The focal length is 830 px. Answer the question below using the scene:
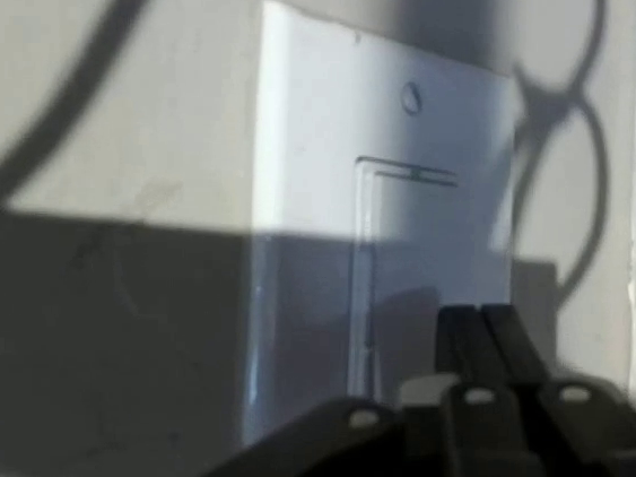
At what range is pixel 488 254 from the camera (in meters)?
0.200

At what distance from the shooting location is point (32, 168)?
0.438 feet

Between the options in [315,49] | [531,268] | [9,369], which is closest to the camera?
[9,369]

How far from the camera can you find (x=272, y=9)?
0.164 metres

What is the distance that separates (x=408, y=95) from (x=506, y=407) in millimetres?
84

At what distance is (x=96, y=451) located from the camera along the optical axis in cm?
13.9

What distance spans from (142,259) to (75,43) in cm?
3.7

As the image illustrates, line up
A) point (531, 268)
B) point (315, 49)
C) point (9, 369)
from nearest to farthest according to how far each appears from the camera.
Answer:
point (9, 369)
point (315, 49)
point (531, 268)

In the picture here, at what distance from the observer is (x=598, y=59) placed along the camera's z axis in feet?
0.789

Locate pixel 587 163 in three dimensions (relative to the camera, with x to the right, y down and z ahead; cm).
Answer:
(7.7, -2.1, 23.6)

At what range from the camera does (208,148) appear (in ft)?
0.506

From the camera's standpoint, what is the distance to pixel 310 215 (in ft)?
0.542

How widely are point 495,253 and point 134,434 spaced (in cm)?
10.0

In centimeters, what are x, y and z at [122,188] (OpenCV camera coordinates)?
(-3.3, -0.8, 14.3)

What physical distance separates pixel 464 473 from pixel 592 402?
0.035 m

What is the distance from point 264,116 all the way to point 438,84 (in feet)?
0.162

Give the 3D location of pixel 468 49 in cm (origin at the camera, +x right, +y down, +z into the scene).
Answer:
(3.6, -4.5, 20.2)

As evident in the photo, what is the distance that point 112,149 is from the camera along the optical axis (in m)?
0.142

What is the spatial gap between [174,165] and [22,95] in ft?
0.093

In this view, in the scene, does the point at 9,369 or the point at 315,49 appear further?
the point at 315,49

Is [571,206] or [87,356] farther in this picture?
[571,206]

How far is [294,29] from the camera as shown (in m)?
0.166

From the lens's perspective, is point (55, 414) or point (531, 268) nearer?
point (55, 414)
